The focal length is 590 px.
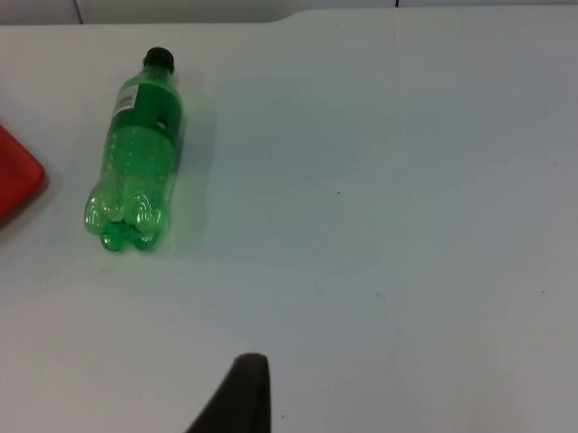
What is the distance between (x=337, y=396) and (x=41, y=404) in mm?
204

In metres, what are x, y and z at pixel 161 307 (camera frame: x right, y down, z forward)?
(-0.099, 0.071, 0.459)

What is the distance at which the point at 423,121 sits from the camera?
1.929 ft

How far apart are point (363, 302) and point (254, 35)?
38.3cm

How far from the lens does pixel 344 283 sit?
0.466 metres

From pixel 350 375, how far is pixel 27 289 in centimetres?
26.4

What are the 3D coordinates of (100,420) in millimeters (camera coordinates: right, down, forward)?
(-127, 138, 402)

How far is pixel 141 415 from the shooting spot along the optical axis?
40.3cm

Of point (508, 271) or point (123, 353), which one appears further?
point (508, 271)

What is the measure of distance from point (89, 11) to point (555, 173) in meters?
0.573

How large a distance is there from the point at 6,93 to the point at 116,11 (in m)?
0.182

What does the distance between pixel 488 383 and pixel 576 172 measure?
0.233 metres

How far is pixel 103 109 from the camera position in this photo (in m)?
0.622

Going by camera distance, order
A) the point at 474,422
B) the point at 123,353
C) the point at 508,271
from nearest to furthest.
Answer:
the point at 474,422, the point at 123,353, the point at 508,271

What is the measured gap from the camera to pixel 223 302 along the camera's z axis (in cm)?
45.9

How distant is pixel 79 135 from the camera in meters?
0.596

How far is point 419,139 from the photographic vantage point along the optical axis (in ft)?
1.871

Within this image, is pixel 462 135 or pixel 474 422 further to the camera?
pixel 462 135

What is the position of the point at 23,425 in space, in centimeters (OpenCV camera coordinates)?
(-17.9, 14.1, 40.2)

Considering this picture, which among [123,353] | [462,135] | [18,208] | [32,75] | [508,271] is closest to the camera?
[123,353]

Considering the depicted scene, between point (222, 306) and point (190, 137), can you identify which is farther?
point (190, 137)

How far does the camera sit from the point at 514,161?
0.546 metres

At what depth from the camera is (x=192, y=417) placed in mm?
400
